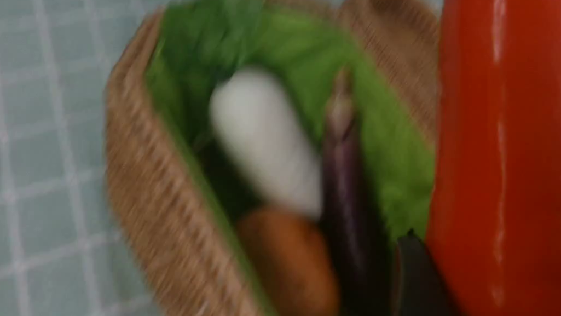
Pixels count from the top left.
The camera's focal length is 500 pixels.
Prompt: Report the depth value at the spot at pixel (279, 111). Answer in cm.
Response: 32.5 cm

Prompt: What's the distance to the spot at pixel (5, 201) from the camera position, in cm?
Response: 37.3 cm

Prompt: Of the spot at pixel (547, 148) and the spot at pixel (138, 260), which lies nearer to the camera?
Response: the spot at pixel (547, 148)

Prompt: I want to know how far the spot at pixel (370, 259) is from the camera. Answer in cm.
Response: 32.1 cm

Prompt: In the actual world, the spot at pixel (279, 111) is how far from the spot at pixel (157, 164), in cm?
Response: 9.7 cm

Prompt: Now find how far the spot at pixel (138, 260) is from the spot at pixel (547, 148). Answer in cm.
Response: 30.2 cm

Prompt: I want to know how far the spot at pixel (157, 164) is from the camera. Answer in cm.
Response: 26.0 cm

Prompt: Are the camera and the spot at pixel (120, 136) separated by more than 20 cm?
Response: yes

